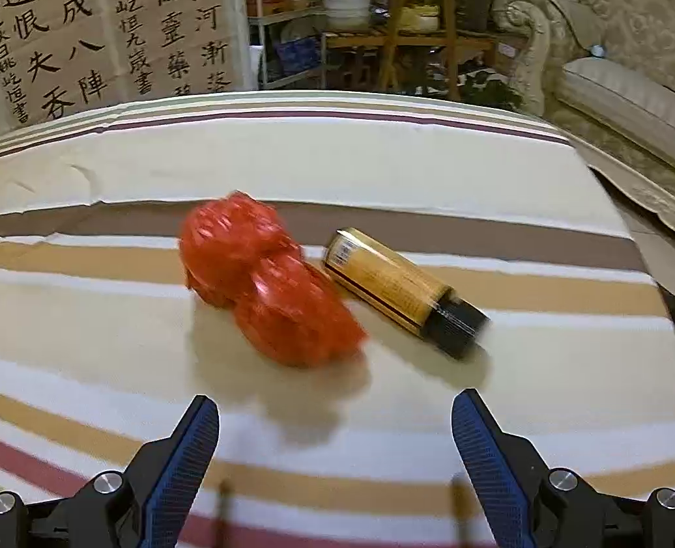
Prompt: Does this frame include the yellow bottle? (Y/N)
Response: Y

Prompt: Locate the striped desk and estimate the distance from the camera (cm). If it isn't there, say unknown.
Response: 69,383, 14.1 centimeters

